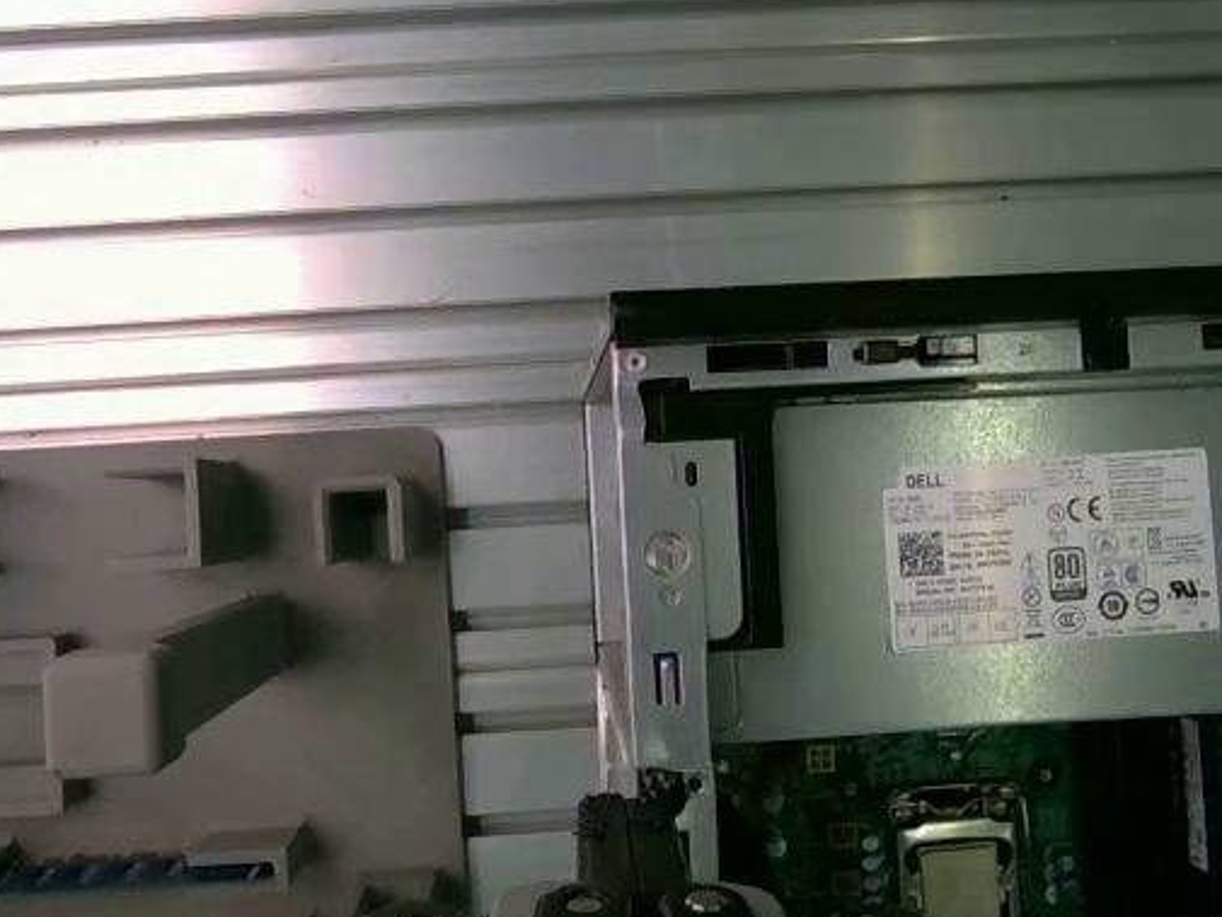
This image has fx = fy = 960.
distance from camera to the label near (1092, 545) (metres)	0.220
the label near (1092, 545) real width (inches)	1.6
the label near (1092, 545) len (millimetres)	77
